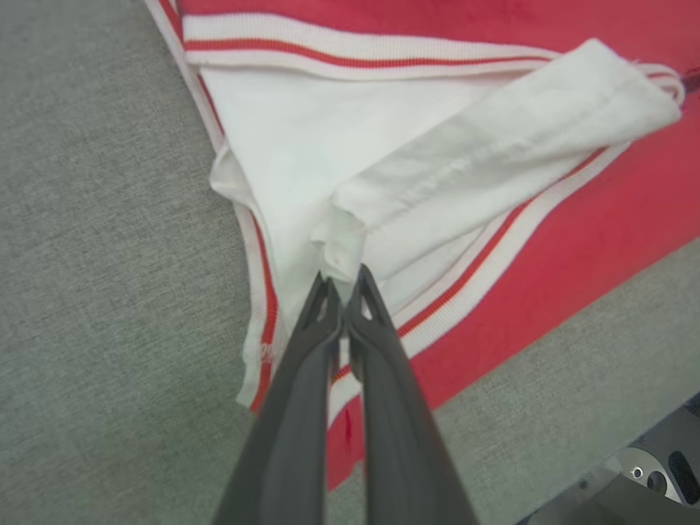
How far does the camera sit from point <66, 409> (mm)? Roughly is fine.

Close to 115 mm.

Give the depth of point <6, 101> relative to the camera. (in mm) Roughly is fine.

Roughly 117 mm from the viewpoint.

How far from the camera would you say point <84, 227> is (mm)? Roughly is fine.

About 118 mm.

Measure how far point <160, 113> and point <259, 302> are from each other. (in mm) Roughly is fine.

That's roughly 79 mm.

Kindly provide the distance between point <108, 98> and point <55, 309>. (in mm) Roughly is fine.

Roughly 78 mm.

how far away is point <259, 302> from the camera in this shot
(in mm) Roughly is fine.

That's 123 mm.

